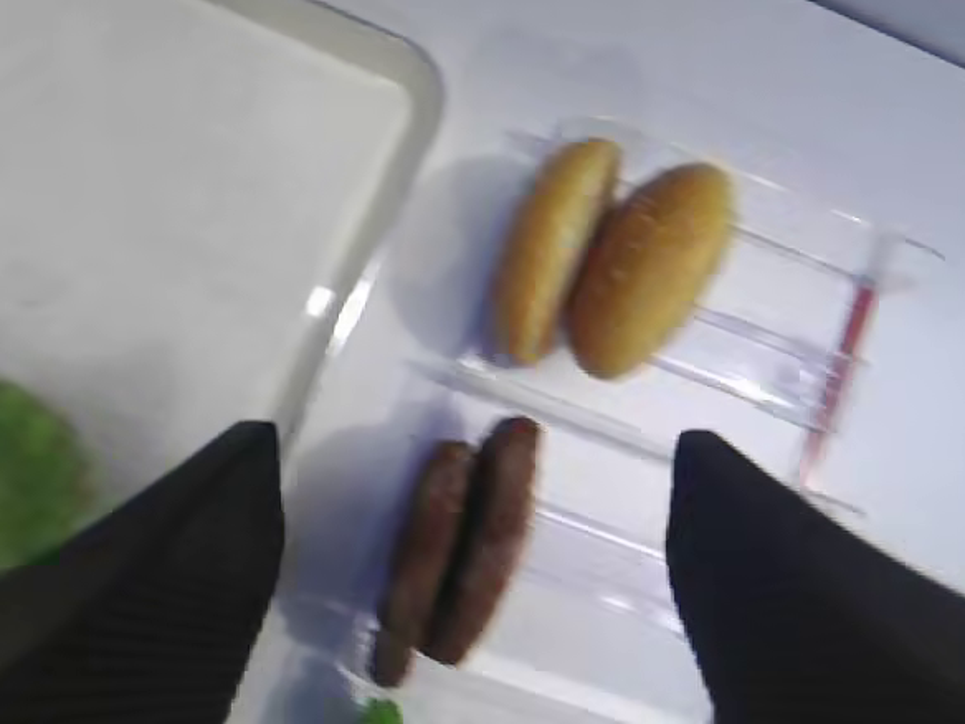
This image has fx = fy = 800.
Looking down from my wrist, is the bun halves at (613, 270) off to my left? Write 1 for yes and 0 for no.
0

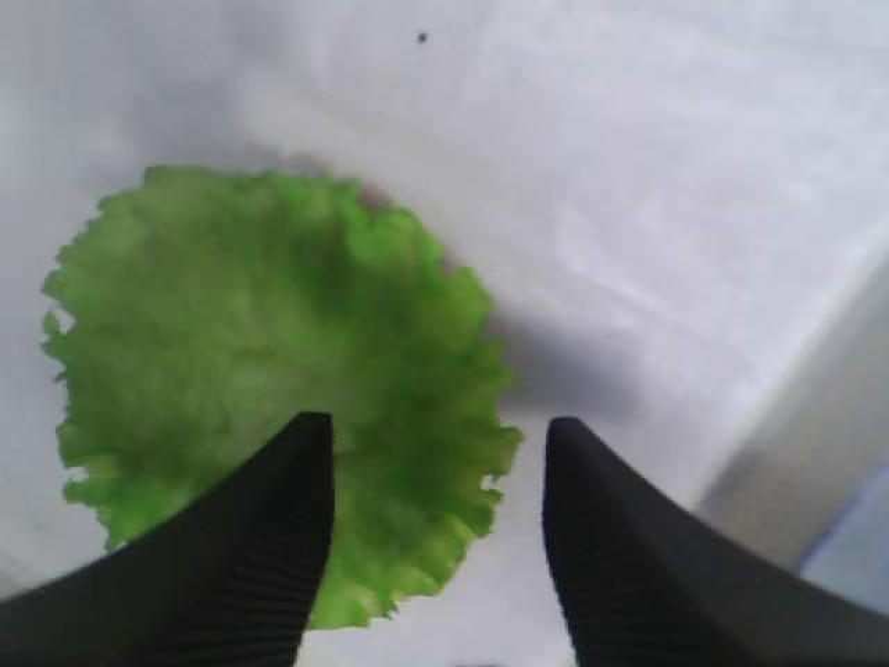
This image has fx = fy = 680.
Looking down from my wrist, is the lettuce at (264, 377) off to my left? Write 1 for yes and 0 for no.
1

